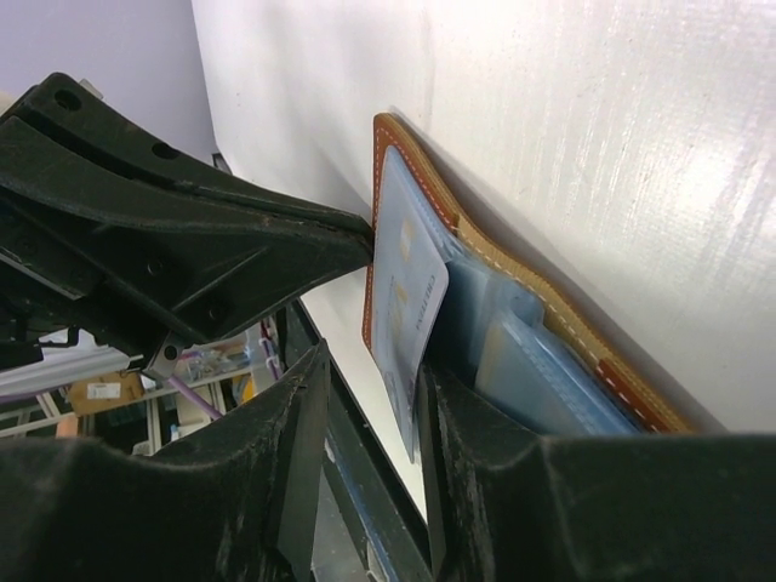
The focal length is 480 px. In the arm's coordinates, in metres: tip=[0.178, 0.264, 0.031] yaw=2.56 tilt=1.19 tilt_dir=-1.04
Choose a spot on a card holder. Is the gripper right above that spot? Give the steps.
Card holder: at (511, 336)
Spot straight below the gripper: (396, 350)
Offset right in the image ≈ 0.051 m
Offset up in the image ≈ 0.032 m
Image right, in the arm's axes = (cos(yaw), sin(yaw)) = (cos(2.56), sin(2.56)) = (-0.836, 0.549)
Image up, in the arm's axes = (-sin(yaw), cos(yaw)) = (-0.549, -0.836)
Move = offset right × image right + offset up × image up = 0.051 × (-0.836, 0.549) + 0.032 × (-0.549, -0.836) = (-0.060, 0.001) m
New position = tip + move = (0.178, 0.264) + (-0.060, 0.001) = (0.118, 0.265) m
Length of the move = √((-0.060)² + 0.001²) = 0.060 m
Lined up (within 0.02 m)? 0.060 ≥ 0.02, so no
